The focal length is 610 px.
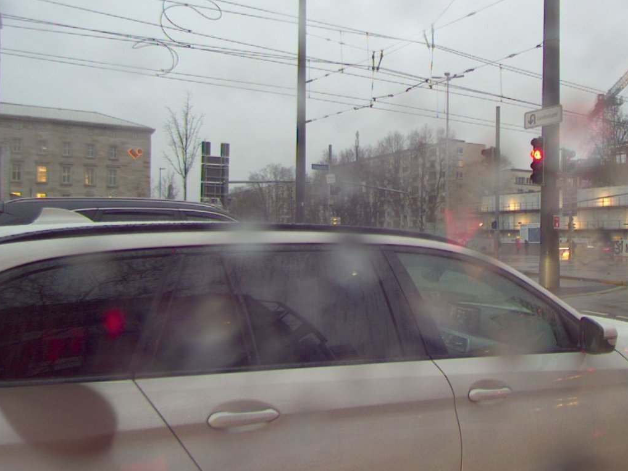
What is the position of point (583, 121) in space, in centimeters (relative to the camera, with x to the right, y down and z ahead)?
(635, -256, 1380)

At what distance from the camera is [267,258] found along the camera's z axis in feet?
7.28

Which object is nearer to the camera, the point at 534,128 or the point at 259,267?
the point at 259,267

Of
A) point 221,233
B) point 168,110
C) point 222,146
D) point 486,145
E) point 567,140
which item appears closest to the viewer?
point 221,233

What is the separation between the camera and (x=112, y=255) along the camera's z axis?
187 cm

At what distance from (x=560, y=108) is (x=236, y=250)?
13376 mm

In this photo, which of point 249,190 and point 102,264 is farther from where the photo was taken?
point 249,190

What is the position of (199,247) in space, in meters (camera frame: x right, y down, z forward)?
(-0.39, 0.04, 2.14)

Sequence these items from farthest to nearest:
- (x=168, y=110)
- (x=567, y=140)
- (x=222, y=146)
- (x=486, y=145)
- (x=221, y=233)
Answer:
(x=222, y=146), (x=168, y=110), (x=486, y=145), (x=567, y=140), (x=221, y=233)

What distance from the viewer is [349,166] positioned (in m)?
23.5

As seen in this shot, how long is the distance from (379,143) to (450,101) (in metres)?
8.35

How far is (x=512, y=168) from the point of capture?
1486cm

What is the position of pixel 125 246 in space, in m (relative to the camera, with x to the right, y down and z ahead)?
(-0.59, 0.03, 1.98)

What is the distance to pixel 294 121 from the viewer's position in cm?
2332

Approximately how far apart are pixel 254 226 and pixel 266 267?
0.15 m

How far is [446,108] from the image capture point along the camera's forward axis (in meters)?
14.9

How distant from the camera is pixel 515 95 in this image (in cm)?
1454

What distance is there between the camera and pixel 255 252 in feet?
7.20

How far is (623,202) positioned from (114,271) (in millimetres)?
81625

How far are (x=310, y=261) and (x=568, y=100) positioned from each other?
13.4 m

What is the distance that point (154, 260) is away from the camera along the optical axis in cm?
203

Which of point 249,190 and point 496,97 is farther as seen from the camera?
point 496,97

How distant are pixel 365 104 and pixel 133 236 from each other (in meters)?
21.8
